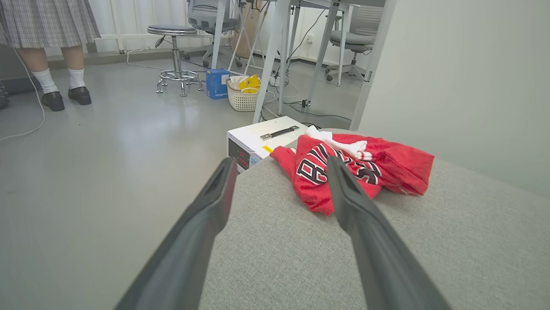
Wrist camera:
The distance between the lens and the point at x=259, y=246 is 26.1 cm.
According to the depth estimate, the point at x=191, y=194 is 84.4 cm from the camera.
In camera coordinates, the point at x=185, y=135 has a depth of 120.1 cm.
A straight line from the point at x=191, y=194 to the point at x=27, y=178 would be 67.2 cm long.
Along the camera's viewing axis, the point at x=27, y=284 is 53.1 cm out.
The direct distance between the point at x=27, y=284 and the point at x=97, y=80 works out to 195.5 cm.
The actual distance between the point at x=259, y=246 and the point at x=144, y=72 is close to 252.0 cm.
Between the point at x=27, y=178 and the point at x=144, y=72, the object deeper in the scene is the point at x=144, y=72.
